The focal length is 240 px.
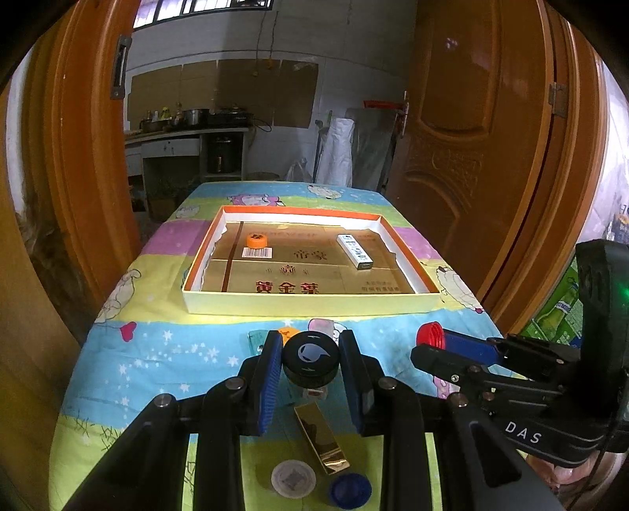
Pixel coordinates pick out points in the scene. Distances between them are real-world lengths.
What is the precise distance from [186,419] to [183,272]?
267 mm

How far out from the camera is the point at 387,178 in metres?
1.226

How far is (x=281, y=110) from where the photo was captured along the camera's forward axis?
1.770 metres

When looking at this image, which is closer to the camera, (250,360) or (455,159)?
(250,360)

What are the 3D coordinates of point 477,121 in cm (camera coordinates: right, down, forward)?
(51.9, -48.2, 50.6)

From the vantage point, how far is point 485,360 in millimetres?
135

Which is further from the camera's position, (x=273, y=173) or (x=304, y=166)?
(x=273, y=173)

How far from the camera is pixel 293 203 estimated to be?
52.9 cm

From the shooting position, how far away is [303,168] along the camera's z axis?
1483 mm

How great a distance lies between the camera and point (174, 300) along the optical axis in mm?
251

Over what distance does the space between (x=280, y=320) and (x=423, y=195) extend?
34.91 inches

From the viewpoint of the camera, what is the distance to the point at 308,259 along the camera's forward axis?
339mm

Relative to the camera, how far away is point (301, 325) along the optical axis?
0.813ft

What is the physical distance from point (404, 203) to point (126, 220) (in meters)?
1.084

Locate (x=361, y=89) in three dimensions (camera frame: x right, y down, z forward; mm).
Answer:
(462, -1738, 1731)

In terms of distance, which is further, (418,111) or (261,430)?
(418,111)

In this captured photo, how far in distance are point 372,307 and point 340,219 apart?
0.225 m
